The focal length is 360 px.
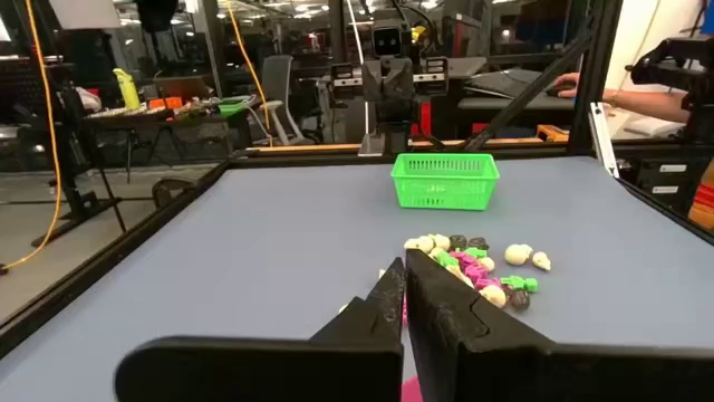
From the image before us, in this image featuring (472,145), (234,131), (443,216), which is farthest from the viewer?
(234,131)

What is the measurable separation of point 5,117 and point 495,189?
2250 millimetres

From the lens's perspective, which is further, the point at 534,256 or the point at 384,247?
the point at 384,247

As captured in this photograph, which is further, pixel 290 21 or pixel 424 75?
pixel 290 21

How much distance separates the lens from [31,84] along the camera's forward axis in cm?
161.8

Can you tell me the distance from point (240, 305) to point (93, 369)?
0.413 ft

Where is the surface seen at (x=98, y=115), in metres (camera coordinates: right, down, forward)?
(-1.317, -0.450, 1.800)

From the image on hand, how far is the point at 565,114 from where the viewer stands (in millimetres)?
893

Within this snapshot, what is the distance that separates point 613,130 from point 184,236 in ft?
3.050

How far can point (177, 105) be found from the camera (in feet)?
6.428

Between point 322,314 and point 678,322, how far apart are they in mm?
313

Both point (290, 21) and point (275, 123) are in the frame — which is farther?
point (290, 21)

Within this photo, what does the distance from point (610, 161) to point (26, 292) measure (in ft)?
8.054

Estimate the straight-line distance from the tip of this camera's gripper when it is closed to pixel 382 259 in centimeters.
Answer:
31.7

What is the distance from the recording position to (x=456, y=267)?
0.372 m

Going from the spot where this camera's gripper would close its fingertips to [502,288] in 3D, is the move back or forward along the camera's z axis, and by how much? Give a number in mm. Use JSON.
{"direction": "forward", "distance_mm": 245}

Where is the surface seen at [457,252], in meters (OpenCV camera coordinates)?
(0.112, 0.055, 0.414)

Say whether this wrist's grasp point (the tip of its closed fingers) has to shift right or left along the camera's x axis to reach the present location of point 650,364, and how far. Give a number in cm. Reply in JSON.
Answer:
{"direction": "right", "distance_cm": 1.8}

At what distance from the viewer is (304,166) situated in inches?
30.12

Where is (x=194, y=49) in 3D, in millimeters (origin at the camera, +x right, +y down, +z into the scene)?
(-1375, -1288, 2977)

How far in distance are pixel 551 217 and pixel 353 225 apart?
0.275 m

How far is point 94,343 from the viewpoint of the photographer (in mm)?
324

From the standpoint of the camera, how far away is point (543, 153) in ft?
2.393

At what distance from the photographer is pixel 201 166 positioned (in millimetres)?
3152

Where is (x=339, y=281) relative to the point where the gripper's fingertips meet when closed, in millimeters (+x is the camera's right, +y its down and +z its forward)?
(-32, 64, 279)

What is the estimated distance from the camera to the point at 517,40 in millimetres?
2835

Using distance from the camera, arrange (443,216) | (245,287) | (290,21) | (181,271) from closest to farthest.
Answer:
(245,287)
(181,271)
(443,216)
(290,21)
